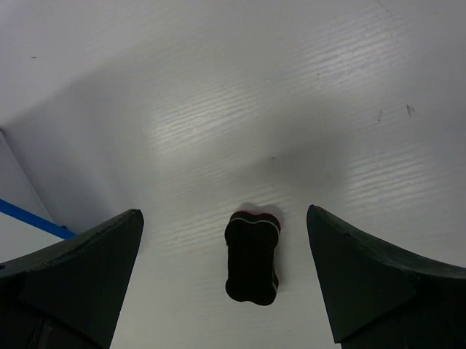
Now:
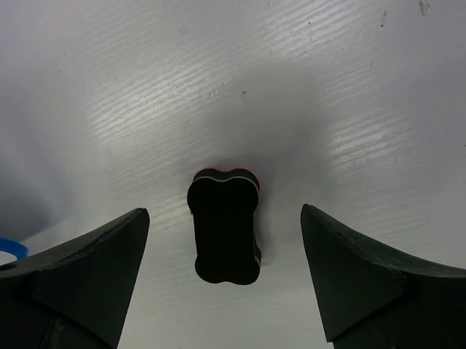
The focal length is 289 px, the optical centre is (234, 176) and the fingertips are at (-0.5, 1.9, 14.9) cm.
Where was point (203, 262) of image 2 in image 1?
[232, 283]
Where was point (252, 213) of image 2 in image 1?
[273, 249]
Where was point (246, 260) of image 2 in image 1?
[266, 286]
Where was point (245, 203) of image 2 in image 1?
[268, 242]
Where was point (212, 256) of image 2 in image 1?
[239, 279]
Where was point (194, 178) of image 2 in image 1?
[230, 218]
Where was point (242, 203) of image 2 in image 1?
[266, 241]
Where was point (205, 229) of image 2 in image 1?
[236, 258]
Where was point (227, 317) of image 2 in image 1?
[247, 332]
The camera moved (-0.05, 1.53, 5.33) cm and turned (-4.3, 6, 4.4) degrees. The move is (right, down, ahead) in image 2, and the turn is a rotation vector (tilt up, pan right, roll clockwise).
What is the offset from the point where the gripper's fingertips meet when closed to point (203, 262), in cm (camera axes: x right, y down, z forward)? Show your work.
Same point in image 1: (232, 283)
Lens distortion: small
Corrected for the turn = (232, 283) rotated by (4.3, -6, -4.4) degrees = (209, 260)
Parallax in x = 209 − 203 = 6 px, too small to triangulate
Depth by eye ≈ 17.6 cm
Right of the camera = (x − centre x) × depth ÷ focal length = (203 − 234) × 17.6 ÷ 289 = -1.9 cm
Down from the camera = (y − centre y) × depth ÷ focal length = (262 − 176) × 17.6 ÷ 289 = 5.2 cm
Offset = (right, down, depth) − fingertips = (-1.9, 5.2, 17.6) − (-0.5, 1.9, 14.9) = (-1.4, 3.3, 2.7) cm
Between the fingers? no
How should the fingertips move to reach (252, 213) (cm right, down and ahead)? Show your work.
Same point in image 1: (273, 249)
Lens distortion: small
Corrected for the turn = (273, 249) rotated by (4.3, -6, -4.4) degrees = (247, 224)
Parallax in y = 224 − 213 = 11 px
Pixels from centre = 224 − 176 = 48 px
Depth = (focal length × move down − pixels from centre × move ahead) ÷ parallax = (289 × 1.53 − 48 × 5.33) ÷ 11 = (442.17 − 255.84) ÷ 11 = 186.33 ÷ 11 = 16.9 cm
Right of the camera = (x − centre x) × depth ÷ focal length = (252 − 234) × 16.9 ÷ 289 = 1.1 cm
Down from the camera = (y − centre y) × depth ÷ focal length = (213 − 176) × 16.9 ÷ 289 = 2.2 cm
Offset = (right, down, depth) − fingertips = (1.1, 2.2, 16.9) − (-0.5, 1.9, 14.9) = (1.6, 0.3, 2.0) cm
Between the fingers? maybe
